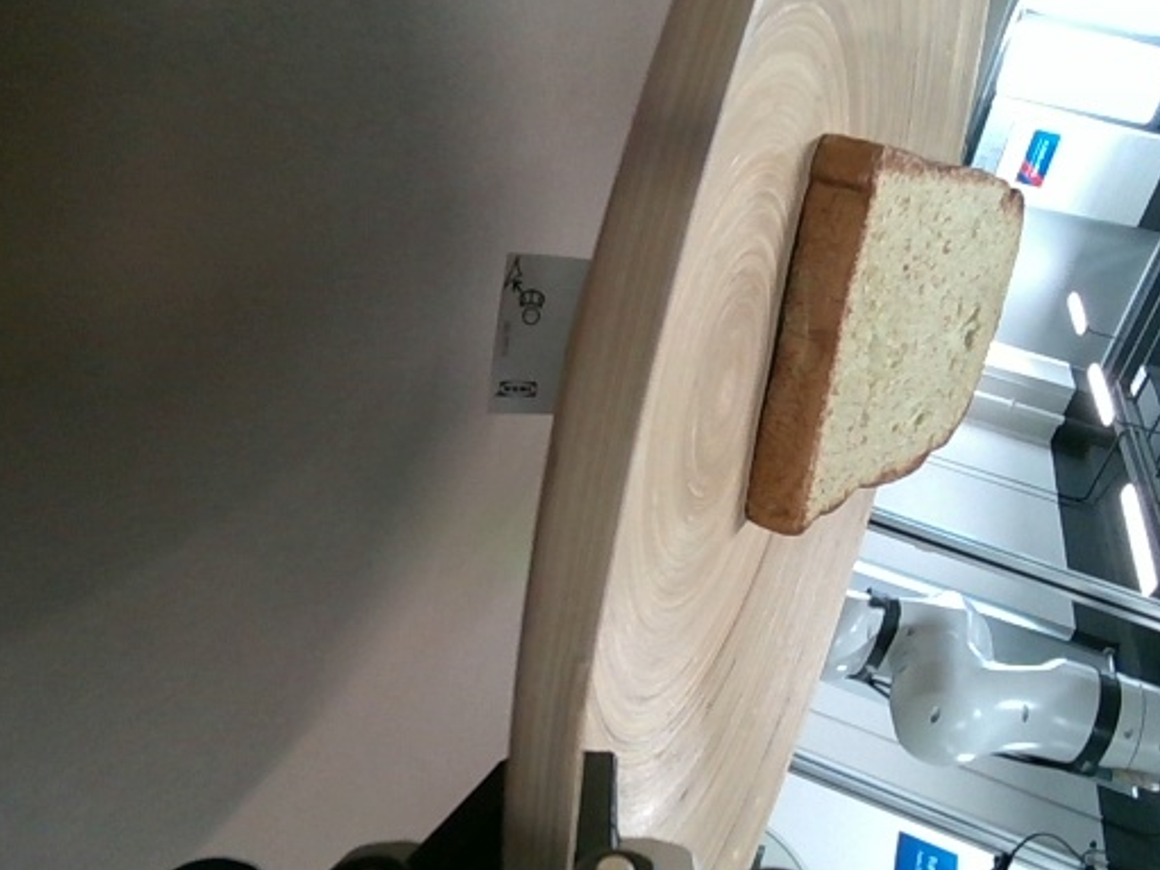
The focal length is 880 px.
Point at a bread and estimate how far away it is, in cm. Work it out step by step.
Pixel: (904, 251)
Edges: (850, 494), (925, 160)
Apparent span = √((925 - 850)² + (494 - 160)²) = 342 px
Real span ≈ 7.8 cm
Distance = focal length × real span / apparent span = 880 × 7.8 / 342 = 20.1 cm
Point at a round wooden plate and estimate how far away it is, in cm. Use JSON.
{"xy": [677, 621], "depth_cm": 18.7}
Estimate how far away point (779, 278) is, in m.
0.174
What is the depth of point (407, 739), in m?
0.444
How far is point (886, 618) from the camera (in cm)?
101.1
